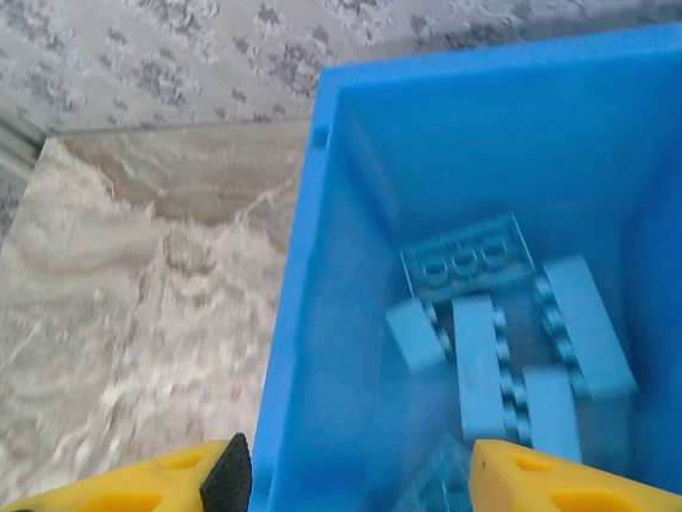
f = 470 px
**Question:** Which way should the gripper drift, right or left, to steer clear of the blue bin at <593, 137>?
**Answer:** left

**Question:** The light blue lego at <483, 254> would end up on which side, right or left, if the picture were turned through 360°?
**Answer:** right

